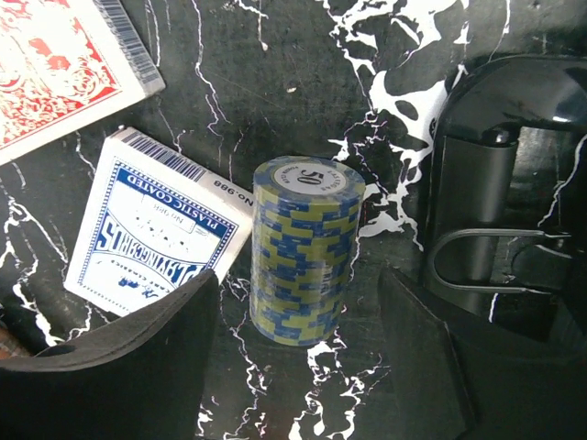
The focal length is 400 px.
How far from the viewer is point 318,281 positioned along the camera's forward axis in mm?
143

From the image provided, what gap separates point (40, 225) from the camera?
20.5cm

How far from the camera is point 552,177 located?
5.76 inches

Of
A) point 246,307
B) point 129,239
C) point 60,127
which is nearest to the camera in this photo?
point 60,127

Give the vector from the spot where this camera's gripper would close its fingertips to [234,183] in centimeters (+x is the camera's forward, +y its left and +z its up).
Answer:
(2.3, 2.8, 3.6)

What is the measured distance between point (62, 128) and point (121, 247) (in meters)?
0.055

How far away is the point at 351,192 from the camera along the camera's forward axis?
5.34 inches

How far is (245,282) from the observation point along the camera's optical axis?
0.200m

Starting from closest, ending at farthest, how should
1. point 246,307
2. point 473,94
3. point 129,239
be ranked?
1. point 473,94
2. point 129,239
3. point 246,307

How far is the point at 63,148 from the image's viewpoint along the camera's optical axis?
0.588 ft

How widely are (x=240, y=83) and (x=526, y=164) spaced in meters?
0.112

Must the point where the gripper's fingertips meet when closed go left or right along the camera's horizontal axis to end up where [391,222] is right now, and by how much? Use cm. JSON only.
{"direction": "right", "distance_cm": 3.9}

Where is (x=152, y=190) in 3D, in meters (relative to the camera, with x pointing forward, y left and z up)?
(0.159, 0.056, 0.012)

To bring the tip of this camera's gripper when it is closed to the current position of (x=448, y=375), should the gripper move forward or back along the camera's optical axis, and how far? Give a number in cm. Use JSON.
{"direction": "back", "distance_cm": 7.3}

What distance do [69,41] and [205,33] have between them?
45 mm

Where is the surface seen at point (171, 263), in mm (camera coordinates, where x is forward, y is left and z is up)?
(177, 54, -19)

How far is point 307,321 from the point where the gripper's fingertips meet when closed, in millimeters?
19

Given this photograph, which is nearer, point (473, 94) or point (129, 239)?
point (473, 94)

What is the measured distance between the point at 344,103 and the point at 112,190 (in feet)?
0.323

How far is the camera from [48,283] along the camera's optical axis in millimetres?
226

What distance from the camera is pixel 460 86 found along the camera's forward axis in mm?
126

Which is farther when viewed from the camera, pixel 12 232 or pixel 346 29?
pixel 12 232

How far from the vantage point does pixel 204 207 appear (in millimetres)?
159

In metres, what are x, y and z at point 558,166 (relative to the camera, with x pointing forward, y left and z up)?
(0.144, -0.098, 0.020)

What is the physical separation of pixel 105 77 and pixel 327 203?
0.089 meters

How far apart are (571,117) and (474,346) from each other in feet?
0.236
